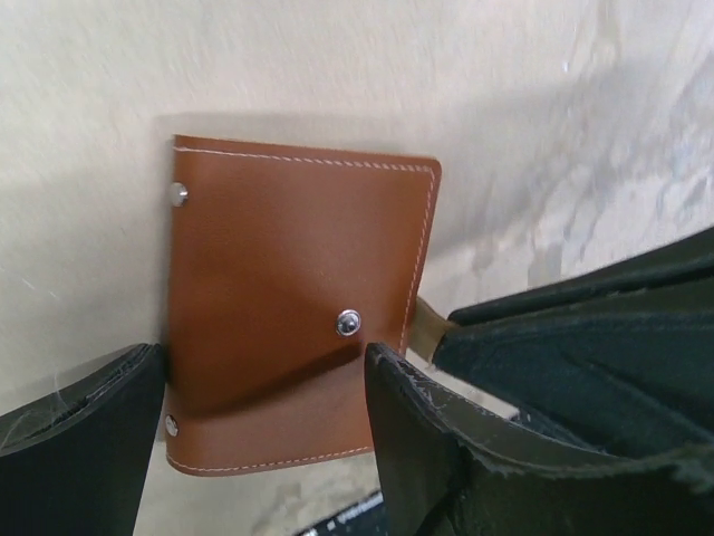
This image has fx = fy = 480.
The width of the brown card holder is 7.8 centimeters.
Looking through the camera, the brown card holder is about 13.8 centimeters away.
